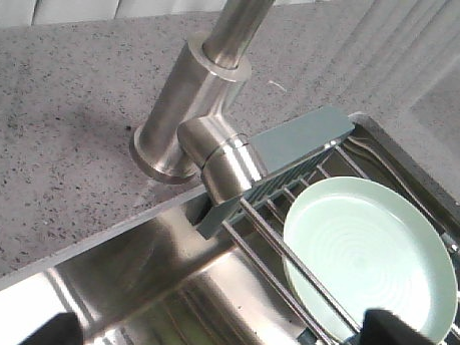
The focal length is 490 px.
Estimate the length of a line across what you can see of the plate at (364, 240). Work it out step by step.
Real span ~ 18.2 cm
Edges: (313, 184), (447, 332)
Span in the image = sqrt((447 - 313)**2 + (332 - 184)**2) = 200 px
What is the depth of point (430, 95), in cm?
68.9
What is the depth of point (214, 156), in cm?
30.6
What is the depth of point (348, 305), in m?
0.453
